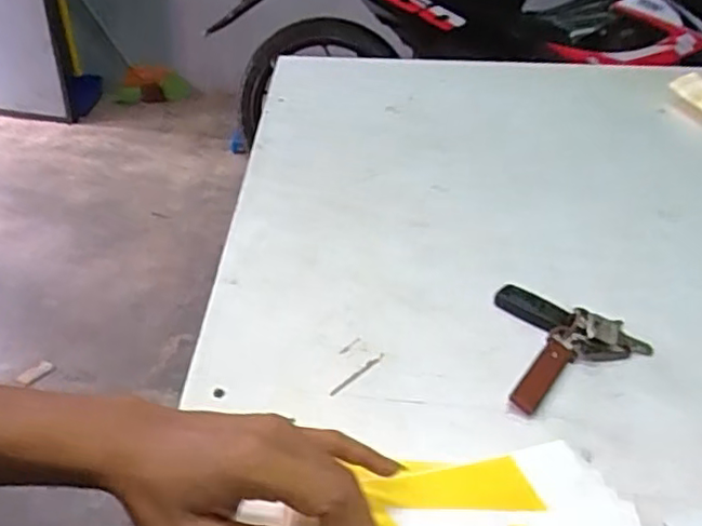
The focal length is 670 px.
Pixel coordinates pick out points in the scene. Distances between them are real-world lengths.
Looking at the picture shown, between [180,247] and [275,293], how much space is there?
149.2 centimetres

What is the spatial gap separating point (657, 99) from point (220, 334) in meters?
0.759

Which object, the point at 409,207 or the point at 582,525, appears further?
the point at 409,207

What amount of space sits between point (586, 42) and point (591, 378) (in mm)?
1406

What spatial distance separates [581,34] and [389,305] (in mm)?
1362

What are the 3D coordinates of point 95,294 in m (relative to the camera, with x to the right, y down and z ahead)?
(-0.709, 0.087, 1.850)

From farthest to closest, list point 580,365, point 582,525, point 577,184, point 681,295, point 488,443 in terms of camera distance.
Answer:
point 577,184
point 681,295
point 580,365
point 488,443
point 582,525

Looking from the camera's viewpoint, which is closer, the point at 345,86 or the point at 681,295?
the point at 681,295

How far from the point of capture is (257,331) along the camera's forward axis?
0.585 meters

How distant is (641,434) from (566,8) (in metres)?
1.437

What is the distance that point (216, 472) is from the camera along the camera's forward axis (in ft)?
1.008

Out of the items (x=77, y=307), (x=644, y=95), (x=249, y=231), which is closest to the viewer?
(x=249, y=231)

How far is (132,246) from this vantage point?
2.053 m

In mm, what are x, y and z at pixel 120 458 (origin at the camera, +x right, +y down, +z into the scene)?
(-114, 97, 331)

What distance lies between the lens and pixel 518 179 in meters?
0.805

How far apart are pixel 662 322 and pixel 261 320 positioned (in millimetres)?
352

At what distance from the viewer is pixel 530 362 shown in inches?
21.06

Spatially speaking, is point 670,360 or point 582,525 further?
point 670,360

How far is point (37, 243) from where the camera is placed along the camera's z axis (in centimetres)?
211.4

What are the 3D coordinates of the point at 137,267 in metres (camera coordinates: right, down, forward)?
(-0.627, 0.013, 1.961)

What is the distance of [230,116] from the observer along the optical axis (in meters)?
2.860

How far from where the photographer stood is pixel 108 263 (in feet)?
6.504

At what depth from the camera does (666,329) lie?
1.924 ft
